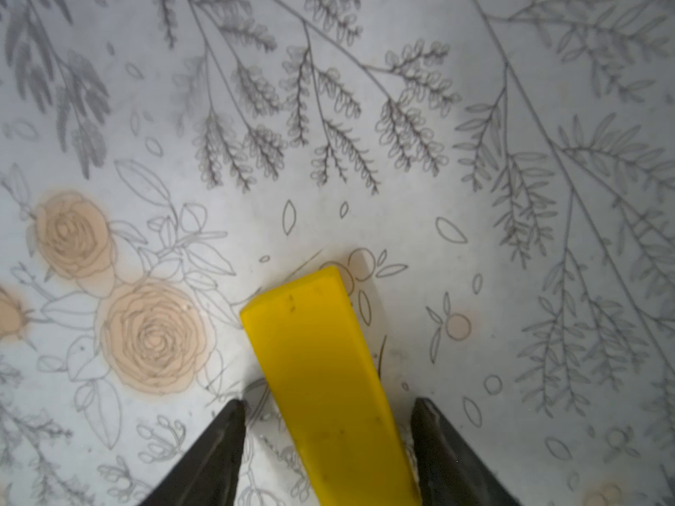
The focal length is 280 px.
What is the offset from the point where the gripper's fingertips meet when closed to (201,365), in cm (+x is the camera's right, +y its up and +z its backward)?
(-4.5, 1.4, -0.3)

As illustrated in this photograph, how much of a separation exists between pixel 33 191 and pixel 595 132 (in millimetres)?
178

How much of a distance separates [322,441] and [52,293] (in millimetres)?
103

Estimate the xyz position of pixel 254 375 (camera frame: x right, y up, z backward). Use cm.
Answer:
(-2.9, -4.0, -9.8)

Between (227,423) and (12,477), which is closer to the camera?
(227,423)

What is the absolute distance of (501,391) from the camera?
0.098 meters

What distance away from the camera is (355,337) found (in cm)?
7.9

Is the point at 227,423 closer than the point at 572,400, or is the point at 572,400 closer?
the point at 227,423

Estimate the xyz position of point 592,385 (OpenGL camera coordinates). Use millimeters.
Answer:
(85, -41, -98)

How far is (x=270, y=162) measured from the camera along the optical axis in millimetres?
89

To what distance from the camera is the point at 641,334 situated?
96 mm

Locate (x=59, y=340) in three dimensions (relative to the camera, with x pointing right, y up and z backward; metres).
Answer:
(-0.099, -0.029, -0.097)

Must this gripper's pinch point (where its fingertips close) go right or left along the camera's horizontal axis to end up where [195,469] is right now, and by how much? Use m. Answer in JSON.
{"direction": "left", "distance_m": 0.029}

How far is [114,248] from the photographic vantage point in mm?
93

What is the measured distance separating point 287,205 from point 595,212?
0.096 m

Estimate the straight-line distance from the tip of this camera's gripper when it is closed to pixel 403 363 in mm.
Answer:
30

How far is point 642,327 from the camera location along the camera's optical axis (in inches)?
3.75

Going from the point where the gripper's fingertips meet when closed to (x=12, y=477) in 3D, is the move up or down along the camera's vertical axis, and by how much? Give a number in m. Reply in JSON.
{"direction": "down", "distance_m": 0.029}

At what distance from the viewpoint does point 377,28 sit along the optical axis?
0.084m

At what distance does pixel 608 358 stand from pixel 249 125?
136 mm

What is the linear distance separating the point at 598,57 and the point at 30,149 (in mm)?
177

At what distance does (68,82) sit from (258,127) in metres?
0.061

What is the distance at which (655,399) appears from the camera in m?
0.098

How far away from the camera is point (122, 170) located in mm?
89
